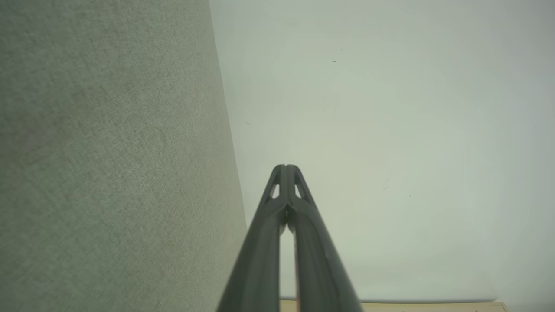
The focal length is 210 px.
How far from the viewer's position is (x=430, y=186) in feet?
1.86

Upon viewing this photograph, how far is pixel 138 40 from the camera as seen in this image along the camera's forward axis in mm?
162

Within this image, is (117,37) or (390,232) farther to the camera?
(390,232)

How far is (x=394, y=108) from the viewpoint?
481mm

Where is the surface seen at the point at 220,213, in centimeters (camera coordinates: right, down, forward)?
(-10.2, 8.5, 37.0)

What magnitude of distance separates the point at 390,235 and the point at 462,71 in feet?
1.59

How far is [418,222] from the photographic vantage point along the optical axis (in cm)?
62.5

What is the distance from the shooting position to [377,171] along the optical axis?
22.12 inches

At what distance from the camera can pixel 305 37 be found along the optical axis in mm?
435

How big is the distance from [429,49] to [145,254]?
59.3 centimetres

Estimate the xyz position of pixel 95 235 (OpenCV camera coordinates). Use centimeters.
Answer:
(-12.2, 4.7, 13.5)

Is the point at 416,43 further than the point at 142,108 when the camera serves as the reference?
Yes

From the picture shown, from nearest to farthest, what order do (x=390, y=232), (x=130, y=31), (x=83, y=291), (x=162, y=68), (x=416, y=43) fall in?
(x=83, y=291)
(x=130, y=31)
(x=162, y=68)
(x=416, y=43)
(x=390, y=232)

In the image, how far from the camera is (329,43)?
43.4 cm

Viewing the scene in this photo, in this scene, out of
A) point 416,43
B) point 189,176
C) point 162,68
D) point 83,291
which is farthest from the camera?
point 416,43

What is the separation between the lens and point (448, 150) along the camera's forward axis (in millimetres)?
516

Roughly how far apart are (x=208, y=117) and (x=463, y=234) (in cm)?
80.8

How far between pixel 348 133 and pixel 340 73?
0.14 meters

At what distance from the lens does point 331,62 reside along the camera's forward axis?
1.475ft

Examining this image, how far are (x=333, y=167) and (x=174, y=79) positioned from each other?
1.497ft

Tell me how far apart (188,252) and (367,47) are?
494mm

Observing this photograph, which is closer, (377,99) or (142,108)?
(142,108)

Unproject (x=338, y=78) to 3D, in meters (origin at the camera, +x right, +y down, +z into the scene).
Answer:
(0.135, -0.194, 0.462)
